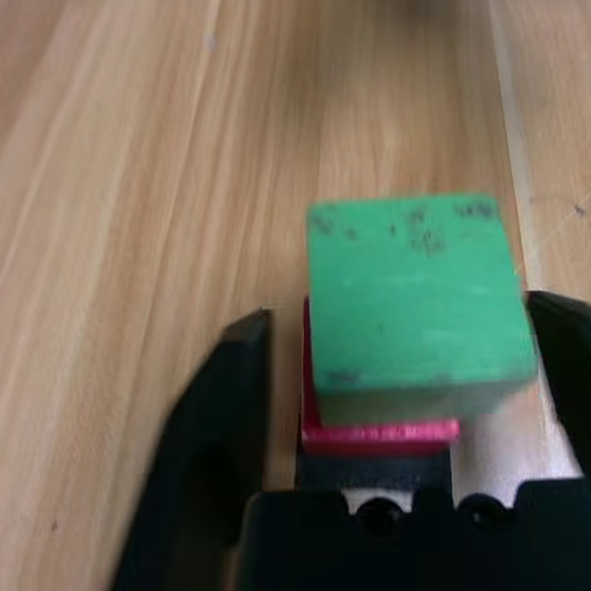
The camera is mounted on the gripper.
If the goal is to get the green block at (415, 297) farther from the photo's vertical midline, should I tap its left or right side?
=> Left
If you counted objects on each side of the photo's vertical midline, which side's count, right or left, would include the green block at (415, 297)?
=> Right
